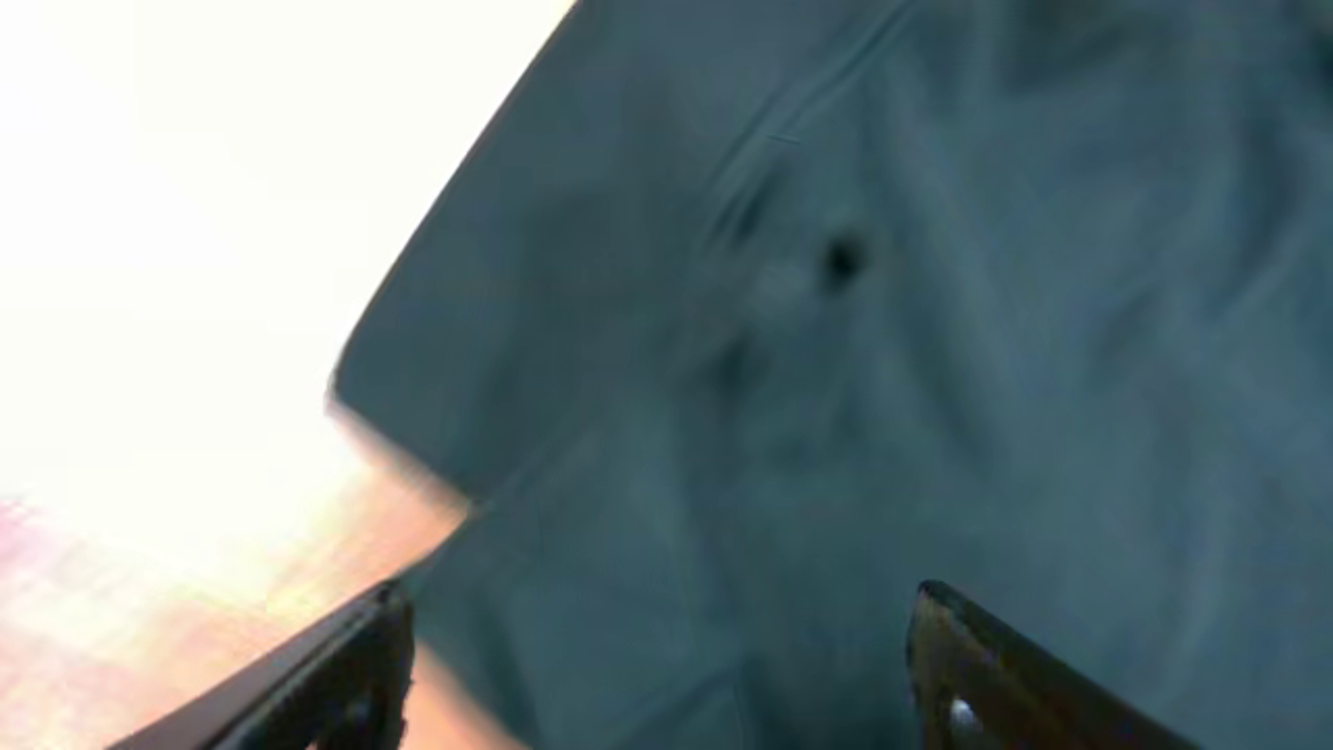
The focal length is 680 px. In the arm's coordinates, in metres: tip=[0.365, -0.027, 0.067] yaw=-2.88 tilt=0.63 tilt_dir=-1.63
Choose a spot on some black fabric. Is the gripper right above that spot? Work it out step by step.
Black fabric: pixel (848, 319)
Spot straight below the gripper: (592, 548)
Error right in the picture ≈ 0.072 m
Error up in the picture ≈ 0.064 m
Picture right, in the arm's axes = (cos(yaw), sin(yaw)) = (cos(-2.88), sin(-2.88)) = (-0.966, -0.259)
Picture up, in the arm's axes = (-sin(yaw), cos(yaw)) = (0.259, -0.966)
Move = error right × picture right + error up × picture up = 0.072 × (-0.966, -0.259) + 0.064 × (0.259, -0.966) = (-0.053, -0.080) m
Goal = tip + move = (0.365, -0.027) + (-0.053, -0.080) = (0.312, -0.107) m
Length of the move = √((-0.053)² + (-0.080)²) = 0.096 m
Lined up (within 0.02 m)? 0.096 ≥ 0.02, so no
